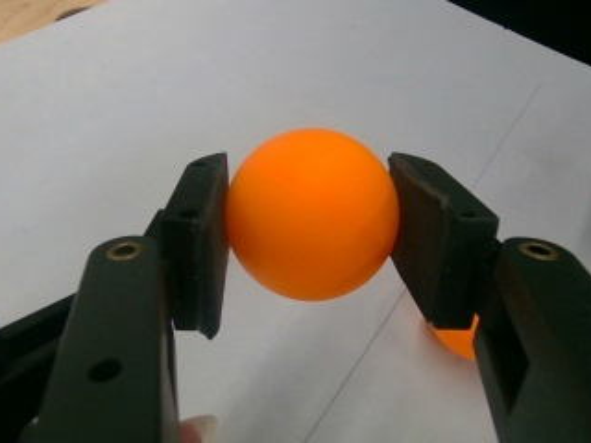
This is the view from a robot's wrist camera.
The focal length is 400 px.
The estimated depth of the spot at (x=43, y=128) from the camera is 224 mm.
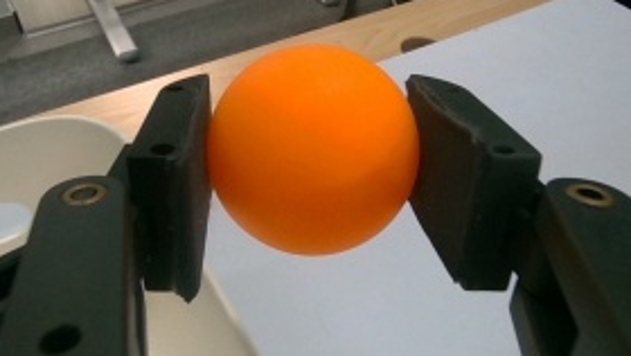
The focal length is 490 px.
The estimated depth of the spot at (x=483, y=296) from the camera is 322 mm.
